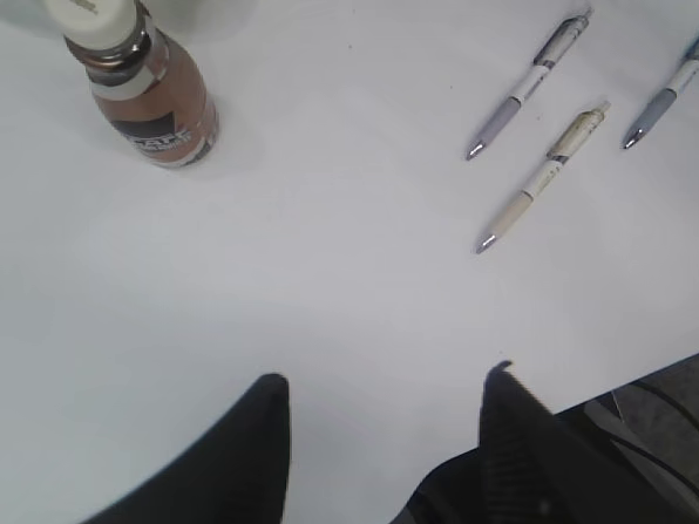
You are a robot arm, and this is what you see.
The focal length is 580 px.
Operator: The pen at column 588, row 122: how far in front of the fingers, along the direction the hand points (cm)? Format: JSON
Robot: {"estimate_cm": 32.7}
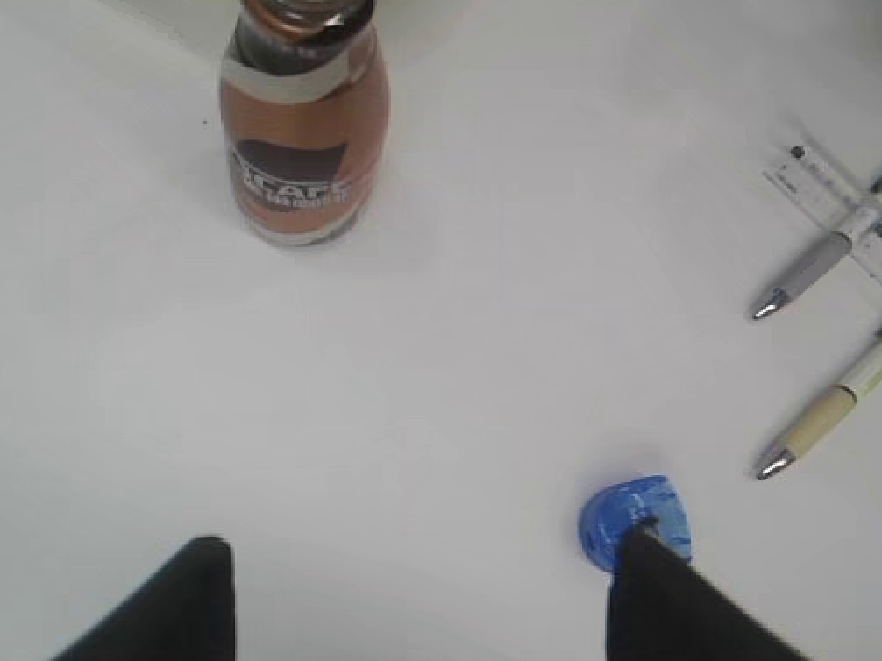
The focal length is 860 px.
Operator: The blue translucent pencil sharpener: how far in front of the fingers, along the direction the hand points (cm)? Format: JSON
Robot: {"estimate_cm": 19.6}
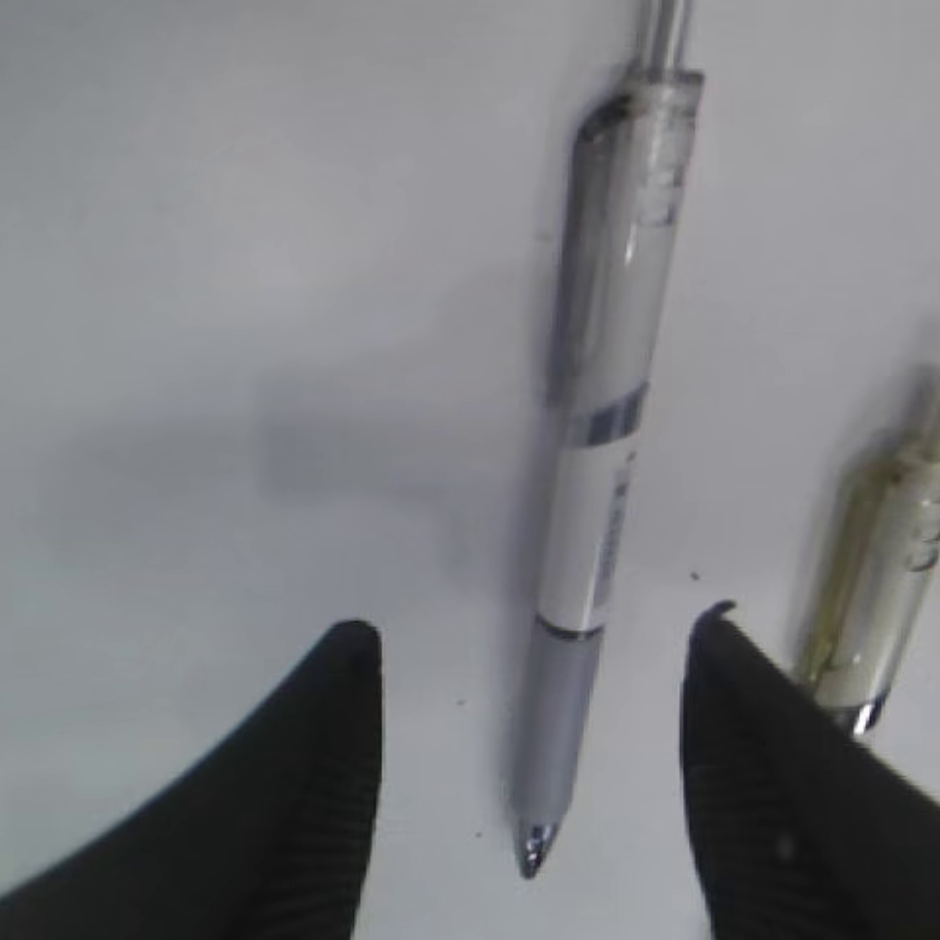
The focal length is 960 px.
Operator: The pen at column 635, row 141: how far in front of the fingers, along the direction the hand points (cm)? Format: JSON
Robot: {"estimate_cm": 2.8}
